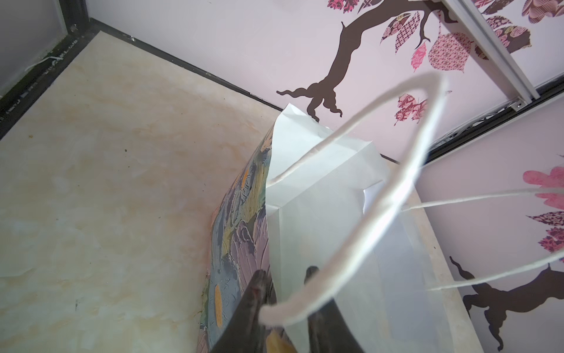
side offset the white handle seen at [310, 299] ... right 1 cm
